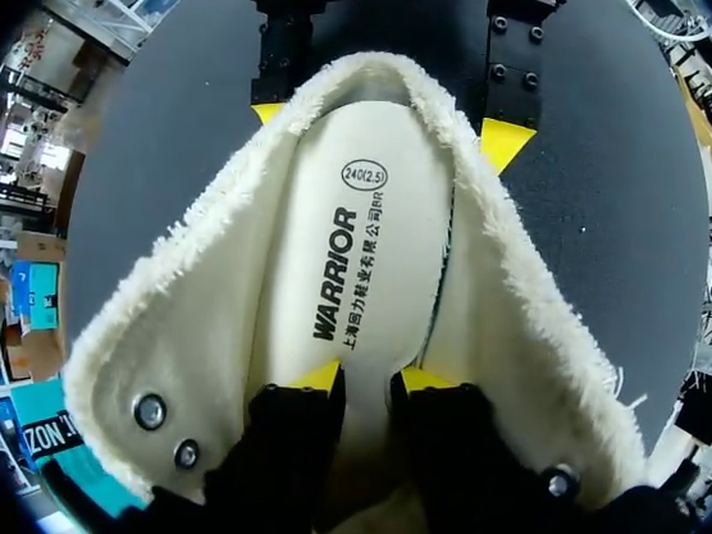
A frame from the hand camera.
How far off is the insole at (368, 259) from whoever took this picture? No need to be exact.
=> Around 97 mm
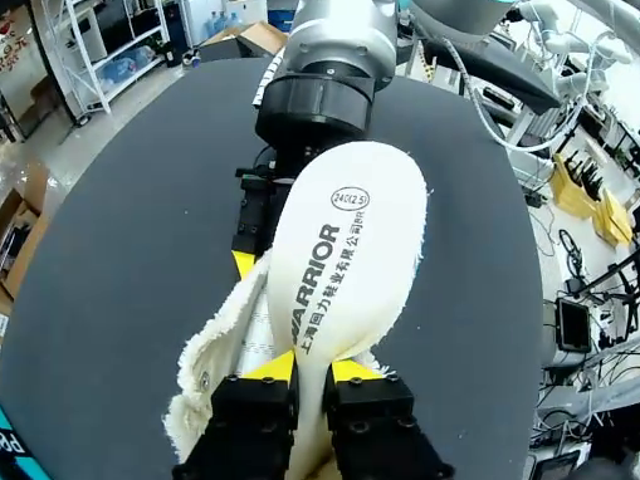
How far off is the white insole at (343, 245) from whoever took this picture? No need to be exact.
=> Around 98 mm
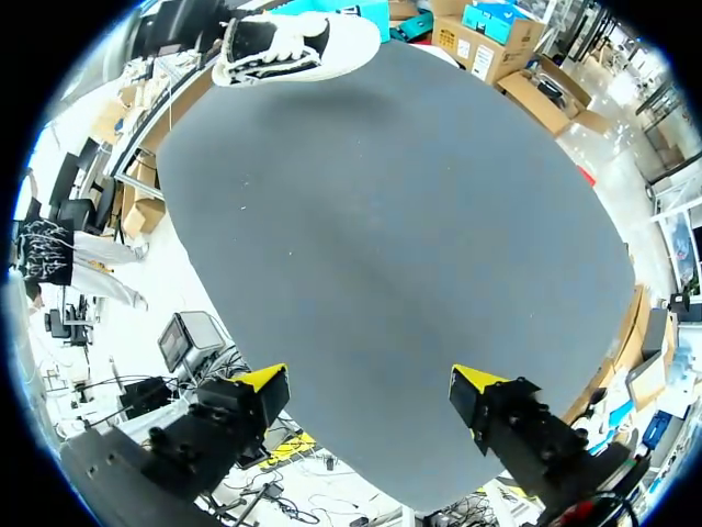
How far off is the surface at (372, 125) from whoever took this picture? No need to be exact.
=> Around 317 mm
